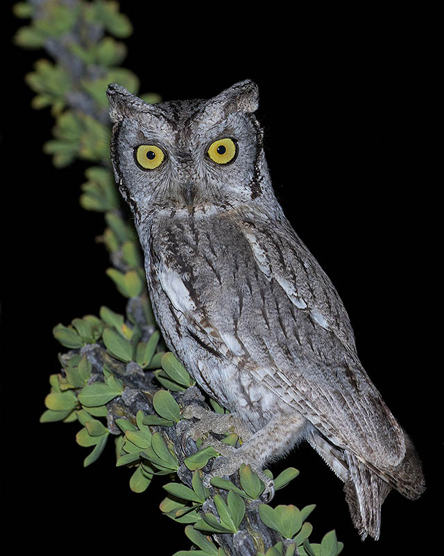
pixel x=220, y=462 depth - 35 cm.
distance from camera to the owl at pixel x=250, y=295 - 36 cm.
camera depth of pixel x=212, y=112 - 37 cm.
